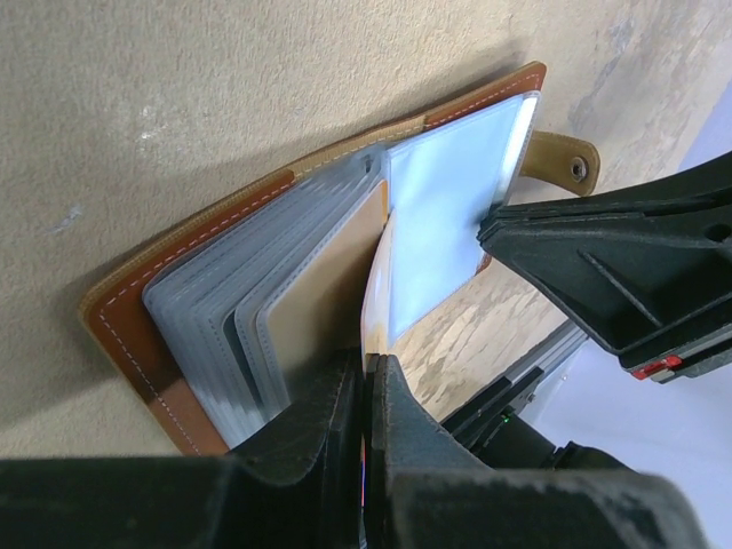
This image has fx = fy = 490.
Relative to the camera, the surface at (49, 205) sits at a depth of 9 centimeters.
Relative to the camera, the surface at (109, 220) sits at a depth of 10 centimeters.
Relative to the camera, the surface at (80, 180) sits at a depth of 9 centimeters.
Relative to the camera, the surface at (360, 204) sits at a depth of 12 centimeters.
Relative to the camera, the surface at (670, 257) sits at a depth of 18 centimeters.
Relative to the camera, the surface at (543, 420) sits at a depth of 78 centimeters.
